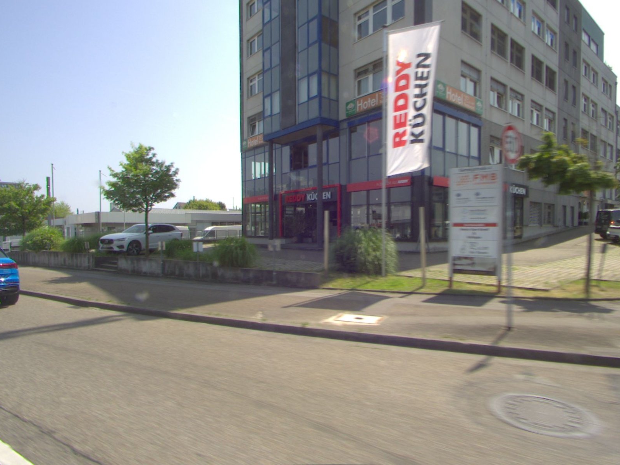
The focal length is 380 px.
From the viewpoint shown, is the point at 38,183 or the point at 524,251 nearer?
the point at 524,251

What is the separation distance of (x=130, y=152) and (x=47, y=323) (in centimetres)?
1077

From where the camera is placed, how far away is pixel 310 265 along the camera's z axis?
576 inches

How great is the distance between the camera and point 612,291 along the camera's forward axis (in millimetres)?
8058

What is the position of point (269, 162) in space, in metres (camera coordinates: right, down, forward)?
(-2.78, -4.61, 26.60)

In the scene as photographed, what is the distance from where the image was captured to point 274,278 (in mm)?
11440

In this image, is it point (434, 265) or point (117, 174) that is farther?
point (117, 174)

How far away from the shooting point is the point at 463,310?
6.97 meters

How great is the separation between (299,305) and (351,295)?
1544mm

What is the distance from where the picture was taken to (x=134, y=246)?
20242mm

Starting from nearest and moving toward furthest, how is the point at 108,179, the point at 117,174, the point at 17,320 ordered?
the point at 17,320 < the point at 108,179 < the point at 117,174

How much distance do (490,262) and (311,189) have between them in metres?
17.1

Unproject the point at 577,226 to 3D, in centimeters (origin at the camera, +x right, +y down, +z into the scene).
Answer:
(2382, -50, 3242)

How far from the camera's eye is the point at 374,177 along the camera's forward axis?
20.7 m

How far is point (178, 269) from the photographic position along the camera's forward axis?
565 inches

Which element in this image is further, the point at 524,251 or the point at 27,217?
the point at 27,217

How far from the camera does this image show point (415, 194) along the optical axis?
732 inches

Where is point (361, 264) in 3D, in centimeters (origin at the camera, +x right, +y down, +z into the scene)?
(163, 95, 1183)

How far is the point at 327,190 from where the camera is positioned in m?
23.8

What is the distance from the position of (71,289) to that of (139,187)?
5.61 meters

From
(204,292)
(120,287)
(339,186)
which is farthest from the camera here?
(339,186)

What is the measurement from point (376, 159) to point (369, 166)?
592mm

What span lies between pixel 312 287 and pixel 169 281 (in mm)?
5211
